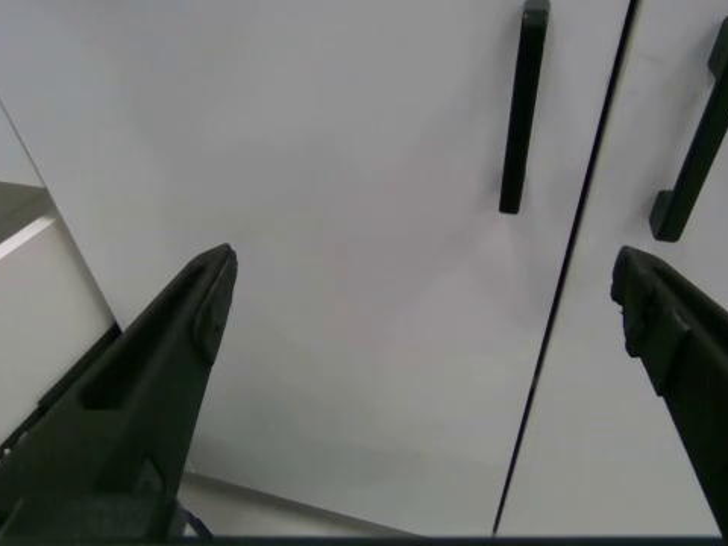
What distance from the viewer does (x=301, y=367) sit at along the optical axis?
0.428m

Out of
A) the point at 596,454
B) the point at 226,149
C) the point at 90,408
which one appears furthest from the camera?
the point at 596,454

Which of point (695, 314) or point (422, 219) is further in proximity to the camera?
point (422, 219)

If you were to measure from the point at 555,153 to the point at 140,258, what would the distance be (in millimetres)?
323

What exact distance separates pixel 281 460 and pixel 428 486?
16.9cm

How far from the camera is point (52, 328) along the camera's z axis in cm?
44.0

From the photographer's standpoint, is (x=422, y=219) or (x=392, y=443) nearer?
(x=422, y=219)

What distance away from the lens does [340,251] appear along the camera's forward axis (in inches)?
12.89

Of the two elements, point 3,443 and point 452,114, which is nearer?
point 452,114

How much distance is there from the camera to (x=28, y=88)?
1.074 feet

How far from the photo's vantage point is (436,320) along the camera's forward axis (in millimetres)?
342

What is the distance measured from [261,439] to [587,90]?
0.468 m

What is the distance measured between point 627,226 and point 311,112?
18.1cm

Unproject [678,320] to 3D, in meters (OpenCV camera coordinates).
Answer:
(0.061, 0.009, 0.092)

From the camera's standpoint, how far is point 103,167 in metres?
0.350

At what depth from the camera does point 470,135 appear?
9.81 inches

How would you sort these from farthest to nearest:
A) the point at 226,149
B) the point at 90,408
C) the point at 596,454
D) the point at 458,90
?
the point at 596,454, the point at 226,149, the point at 458,90, the point at 90,408

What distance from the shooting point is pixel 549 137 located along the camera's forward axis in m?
0.237

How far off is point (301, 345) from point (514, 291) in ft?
0.606

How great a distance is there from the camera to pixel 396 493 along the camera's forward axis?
0.530 m

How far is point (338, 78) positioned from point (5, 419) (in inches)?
15.18

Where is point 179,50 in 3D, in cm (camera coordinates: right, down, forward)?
(-10.0, -12.1, 27.2)

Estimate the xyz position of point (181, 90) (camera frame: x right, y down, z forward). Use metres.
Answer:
(-0.105, -0.105, 0.287)
